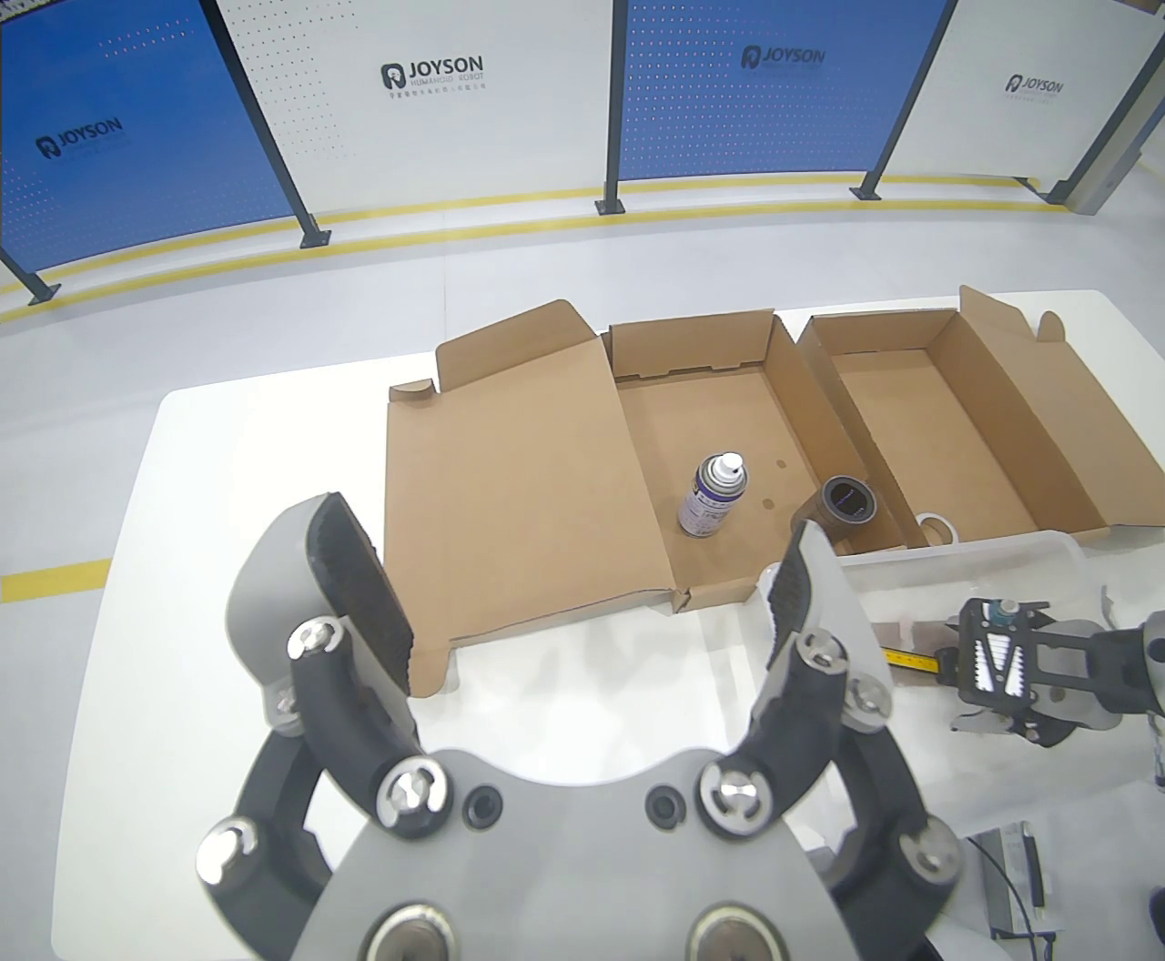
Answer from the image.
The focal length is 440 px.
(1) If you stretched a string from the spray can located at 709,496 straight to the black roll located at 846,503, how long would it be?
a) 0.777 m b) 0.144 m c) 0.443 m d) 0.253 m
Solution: b)
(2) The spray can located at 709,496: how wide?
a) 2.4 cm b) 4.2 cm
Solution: b)
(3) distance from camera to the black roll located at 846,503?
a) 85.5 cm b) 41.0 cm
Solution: b)
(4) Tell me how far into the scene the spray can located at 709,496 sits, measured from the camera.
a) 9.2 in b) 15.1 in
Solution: b)
